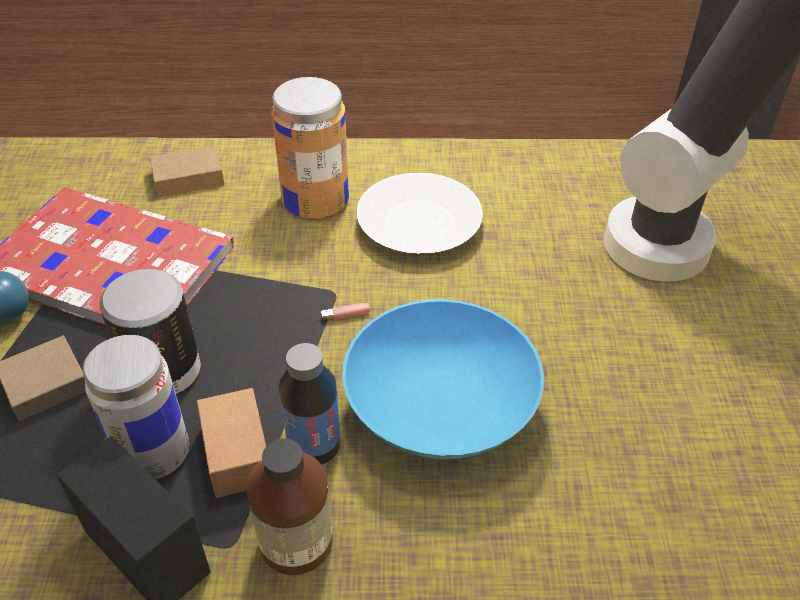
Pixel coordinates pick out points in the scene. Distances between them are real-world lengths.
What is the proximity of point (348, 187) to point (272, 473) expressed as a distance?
0.485 metres

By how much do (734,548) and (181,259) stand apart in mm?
623

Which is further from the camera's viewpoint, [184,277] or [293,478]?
[184,277]

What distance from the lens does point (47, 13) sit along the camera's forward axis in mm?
2937

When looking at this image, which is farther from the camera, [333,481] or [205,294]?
[205,294]

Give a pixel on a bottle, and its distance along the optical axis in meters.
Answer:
(290,508), 0.631 meters

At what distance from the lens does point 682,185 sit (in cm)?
84.7

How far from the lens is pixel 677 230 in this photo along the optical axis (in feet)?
3.009

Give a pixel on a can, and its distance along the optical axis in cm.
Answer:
[154, 319], 74.7 cm

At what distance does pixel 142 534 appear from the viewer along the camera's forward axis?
2.038 ft

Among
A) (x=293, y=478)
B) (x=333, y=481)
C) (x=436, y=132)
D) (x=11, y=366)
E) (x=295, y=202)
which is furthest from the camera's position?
(x=436, y=132)

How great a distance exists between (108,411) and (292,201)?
1.289ft

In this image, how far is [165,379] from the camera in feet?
2.285

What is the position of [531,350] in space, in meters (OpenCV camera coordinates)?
(0.125, 0.048, 0.806)

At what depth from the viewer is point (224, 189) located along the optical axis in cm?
105.3

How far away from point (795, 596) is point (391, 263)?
0.513 metres

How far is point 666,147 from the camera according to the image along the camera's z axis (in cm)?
83.8

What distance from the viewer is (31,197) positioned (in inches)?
40.90

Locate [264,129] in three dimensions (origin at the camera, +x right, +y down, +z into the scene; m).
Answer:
(-0.393, -0.494, 2.452)
